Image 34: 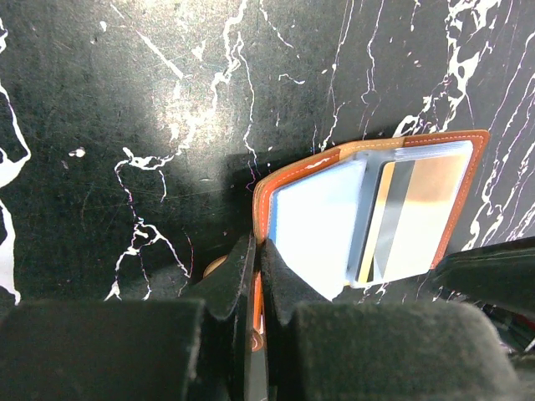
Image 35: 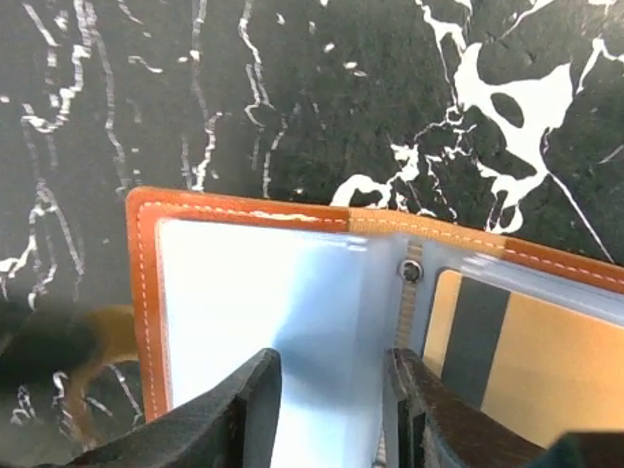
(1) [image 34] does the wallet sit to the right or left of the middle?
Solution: Right
